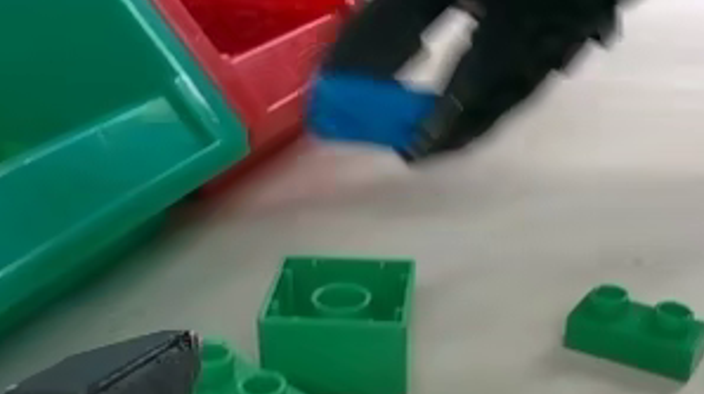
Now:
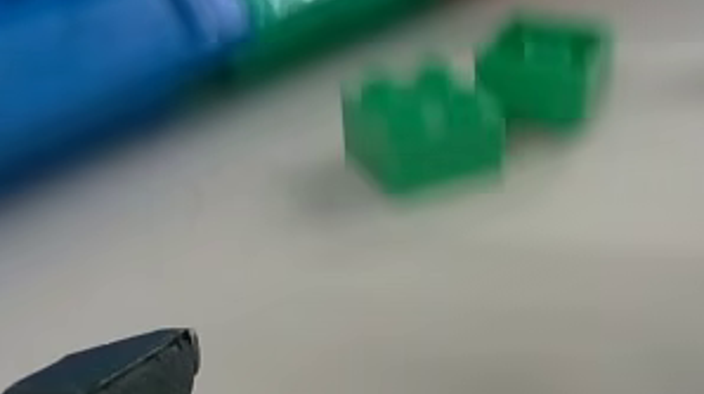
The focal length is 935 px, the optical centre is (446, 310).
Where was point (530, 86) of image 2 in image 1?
[330, 344]
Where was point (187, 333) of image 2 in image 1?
on the gripper
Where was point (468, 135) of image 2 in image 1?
out of view
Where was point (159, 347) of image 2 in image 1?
on the gripper
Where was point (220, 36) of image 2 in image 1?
out of view
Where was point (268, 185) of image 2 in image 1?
out of view
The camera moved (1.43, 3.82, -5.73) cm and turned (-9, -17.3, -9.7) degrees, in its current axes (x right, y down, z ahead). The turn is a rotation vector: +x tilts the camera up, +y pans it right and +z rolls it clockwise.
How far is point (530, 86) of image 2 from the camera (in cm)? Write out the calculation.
Same point in image 1: (330, 344)
Lens distortion: small
Corrected for the turn = (330, 344) rotated by (9, 17.3, 9.7) degrees = (623, 200)
Shift in y = 200 - 86 = 114 px
Pixels from centre = 200 - 310 = -110 px
Depth = (focal length * move down - pixels from centre * move ahead) / shift = (935 * 3.82 - (-110) * (-5.73)) / 114 = (3571.7 - 630.3) / 114 = 2941.4 / 114 = 25.8 cm
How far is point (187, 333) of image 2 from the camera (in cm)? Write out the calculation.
Same point in image 1: it moves with the camera, so can't triangulate
Depth: about 9.8 cm
